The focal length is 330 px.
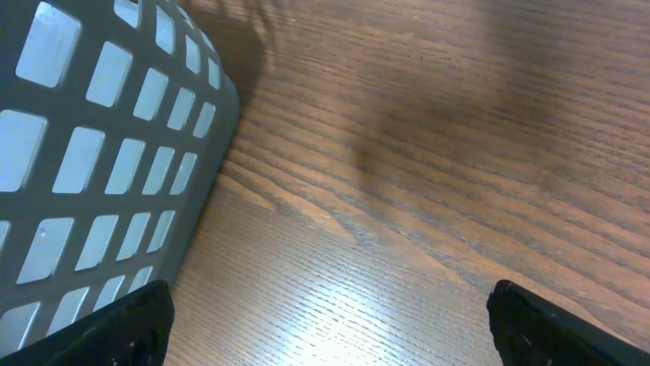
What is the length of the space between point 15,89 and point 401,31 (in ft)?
0.655

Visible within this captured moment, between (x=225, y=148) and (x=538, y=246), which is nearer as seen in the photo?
(x=538, y=246)

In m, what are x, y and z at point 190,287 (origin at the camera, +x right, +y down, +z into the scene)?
(-0.097, 0.074, 0.234)

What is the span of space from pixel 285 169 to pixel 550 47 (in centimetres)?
18.0

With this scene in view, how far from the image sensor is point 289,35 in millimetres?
235

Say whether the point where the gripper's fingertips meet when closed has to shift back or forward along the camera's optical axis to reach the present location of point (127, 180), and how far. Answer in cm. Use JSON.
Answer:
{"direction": "forward", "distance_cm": 4.6}

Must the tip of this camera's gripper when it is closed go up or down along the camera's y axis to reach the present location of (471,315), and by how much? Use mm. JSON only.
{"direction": "down", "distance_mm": 43}

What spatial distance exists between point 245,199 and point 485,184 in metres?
0.156

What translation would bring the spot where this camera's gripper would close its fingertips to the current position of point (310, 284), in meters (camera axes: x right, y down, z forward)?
(-0.010, 0.031, 0.120)

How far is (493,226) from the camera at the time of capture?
0.193 metres

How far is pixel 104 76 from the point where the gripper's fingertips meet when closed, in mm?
105

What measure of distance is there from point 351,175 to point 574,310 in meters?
0.147

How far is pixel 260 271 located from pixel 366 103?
13.3 cm

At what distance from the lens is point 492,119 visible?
0.653 ft

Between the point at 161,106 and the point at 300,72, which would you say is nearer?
the point at 161,106

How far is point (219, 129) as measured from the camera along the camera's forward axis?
0.209 meters

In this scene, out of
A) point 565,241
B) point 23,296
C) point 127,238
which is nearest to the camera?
point 23,296

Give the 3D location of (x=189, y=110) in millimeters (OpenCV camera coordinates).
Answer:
(-70, -37, 166)

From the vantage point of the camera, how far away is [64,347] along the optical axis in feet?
0.207

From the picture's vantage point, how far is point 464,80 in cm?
20.5

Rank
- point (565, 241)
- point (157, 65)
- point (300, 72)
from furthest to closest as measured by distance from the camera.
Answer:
point (300, 72), point (565, 241), point (157, 65)

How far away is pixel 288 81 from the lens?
23.1 cm

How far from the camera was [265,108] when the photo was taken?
233mm

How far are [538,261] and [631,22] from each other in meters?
0.146

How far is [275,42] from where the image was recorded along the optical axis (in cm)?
23.7

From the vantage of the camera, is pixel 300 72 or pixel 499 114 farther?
pixel 300 72

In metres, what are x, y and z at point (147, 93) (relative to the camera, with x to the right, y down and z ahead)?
(-0.074, -0.037, 0.135)
